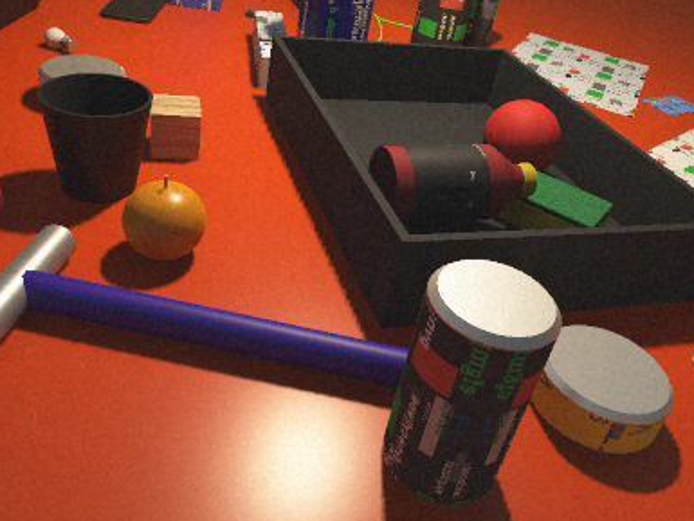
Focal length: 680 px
From the lens, the bottle seen at x=449, y=181 is about 53.9 cm away.
Of the cube seen at x=175, y=127 and the can seen at x=467, y=379, the one nearer the lens is the can.
The estimated depth of point x=38, y=132 from the camera is 62.8 cm.
The camera is separated from point x=392, y=29 by 108.9 cm.
